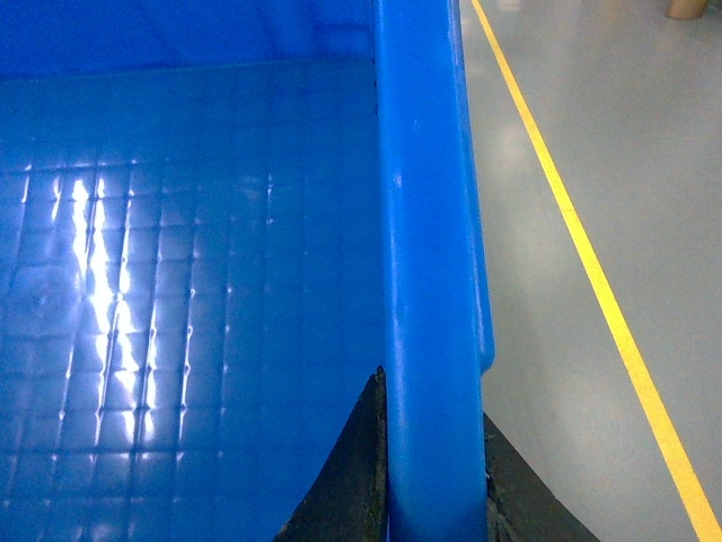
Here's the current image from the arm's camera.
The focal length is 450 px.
Of point (353, 369) and point (529, 508), the shallower in depth is point (529, 508).
Of point (412, 86) and point (98, 215), the one with the larger depth is point (98, 215).
Point (299, 283) appears at a camera distance of 24.6 centimeters.
Point (146, 213) appears at a camera distance of 26.3 centimeters.
